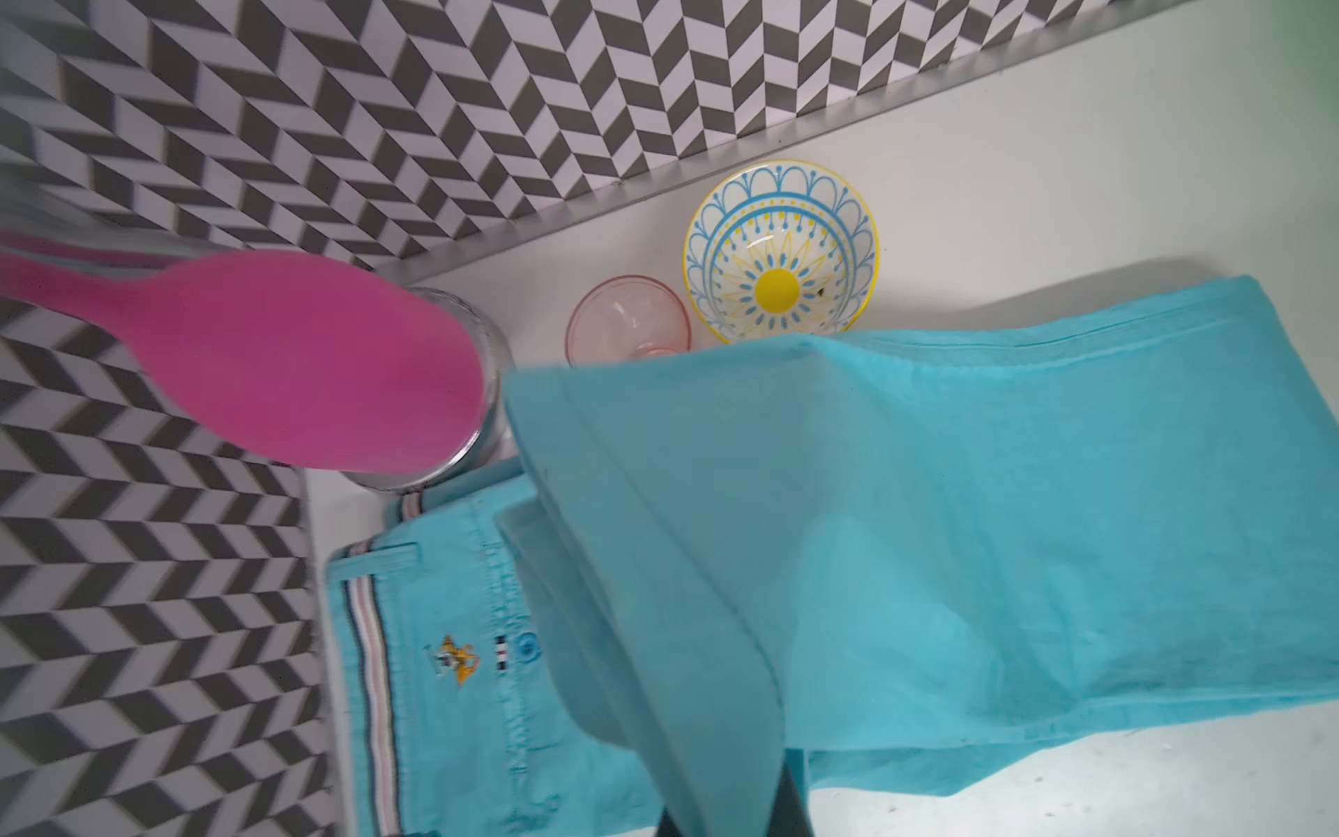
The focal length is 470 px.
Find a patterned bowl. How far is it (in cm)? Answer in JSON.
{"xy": [783, 239], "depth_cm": 33.7}
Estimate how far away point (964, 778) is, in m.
0.275
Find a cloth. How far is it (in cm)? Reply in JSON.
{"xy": [1039, 588], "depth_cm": 26.8}
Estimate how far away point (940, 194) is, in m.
0.354
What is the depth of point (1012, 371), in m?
0.297
